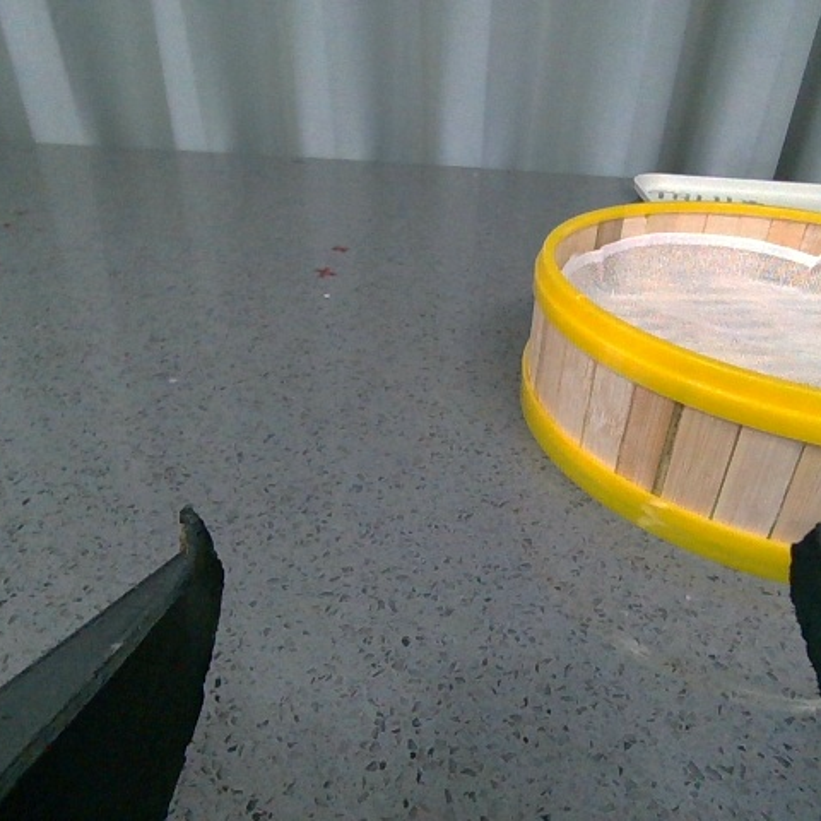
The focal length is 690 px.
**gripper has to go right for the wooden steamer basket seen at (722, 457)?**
yes

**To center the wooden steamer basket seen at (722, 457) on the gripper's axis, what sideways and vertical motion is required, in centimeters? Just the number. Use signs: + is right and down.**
[7.8, 4.4]

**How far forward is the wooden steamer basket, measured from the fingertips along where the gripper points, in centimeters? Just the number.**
9.7

